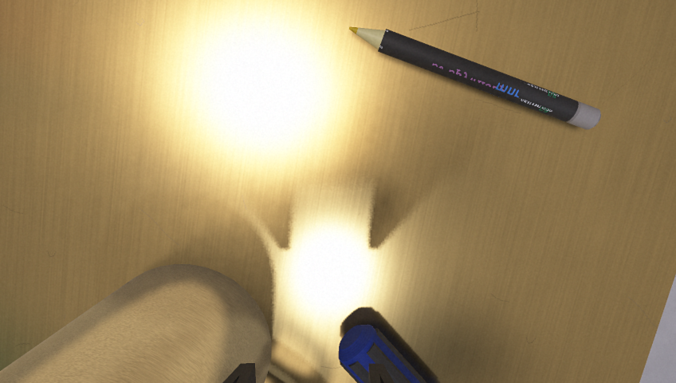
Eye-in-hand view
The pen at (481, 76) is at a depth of 14 cm.
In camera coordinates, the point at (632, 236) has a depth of 15 cm.
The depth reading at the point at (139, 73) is 15 cm.
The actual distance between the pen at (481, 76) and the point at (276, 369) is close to 14 cm.
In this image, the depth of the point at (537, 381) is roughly 16 cm.
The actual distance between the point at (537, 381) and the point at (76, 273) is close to 19 cm.
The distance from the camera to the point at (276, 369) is 16 cm.
